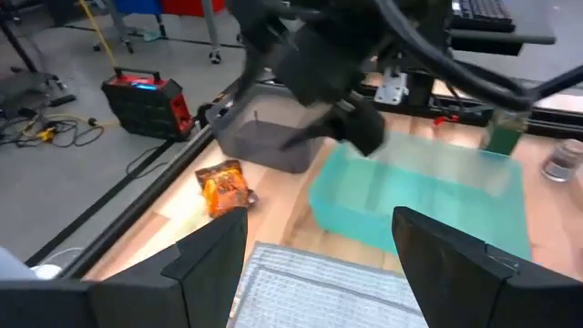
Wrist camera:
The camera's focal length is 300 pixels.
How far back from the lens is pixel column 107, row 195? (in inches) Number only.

66.4

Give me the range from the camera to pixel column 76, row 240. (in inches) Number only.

57.6

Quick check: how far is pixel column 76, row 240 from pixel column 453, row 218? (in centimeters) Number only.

170.5

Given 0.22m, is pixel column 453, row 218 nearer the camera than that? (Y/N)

N.

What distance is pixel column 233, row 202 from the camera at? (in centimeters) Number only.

45.0

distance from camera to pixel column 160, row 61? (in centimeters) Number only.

309.7

